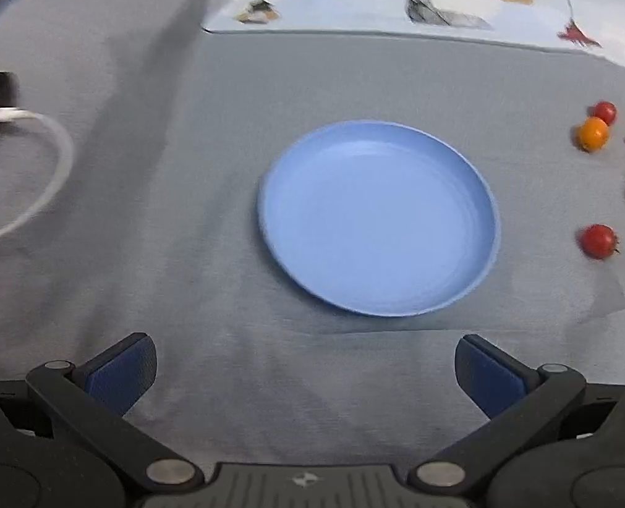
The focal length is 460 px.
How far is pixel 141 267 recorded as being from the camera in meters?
0.355

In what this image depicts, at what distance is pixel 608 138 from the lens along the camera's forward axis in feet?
1.464

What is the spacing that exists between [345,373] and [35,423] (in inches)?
9.89

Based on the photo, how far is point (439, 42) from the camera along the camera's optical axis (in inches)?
20.68

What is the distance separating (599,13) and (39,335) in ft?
2.702

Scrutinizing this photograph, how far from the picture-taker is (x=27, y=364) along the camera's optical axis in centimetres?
22.6

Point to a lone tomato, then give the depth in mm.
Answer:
(598, 241), 357 mm

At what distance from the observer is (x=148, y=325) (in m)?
0.332

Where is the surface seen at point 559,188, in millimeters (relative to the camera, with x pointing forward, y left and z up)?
(407, -246, 62)

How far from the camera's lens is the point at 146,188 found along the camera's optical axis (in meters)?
0.387

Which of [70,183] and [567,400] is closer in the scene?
[567,400]

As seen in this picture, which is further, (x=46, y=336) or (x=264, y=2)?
(x=264, y=2)

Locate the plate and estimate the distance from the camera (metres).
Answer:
(377, 216), 0.383 metres

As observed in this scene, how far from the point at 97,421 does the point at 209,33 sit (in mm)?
559

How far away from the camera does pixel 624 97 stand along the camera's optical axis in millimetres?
484

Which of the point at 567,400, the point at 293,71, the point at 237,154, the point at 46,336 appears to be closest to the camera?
the point at 567,400

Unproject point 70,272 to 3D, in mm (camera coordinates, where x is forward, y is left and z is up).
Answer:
(281, 163, -14)

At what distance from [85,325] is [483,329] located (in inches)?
11.40

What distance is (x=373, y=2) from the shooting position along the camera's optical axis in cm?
57.3
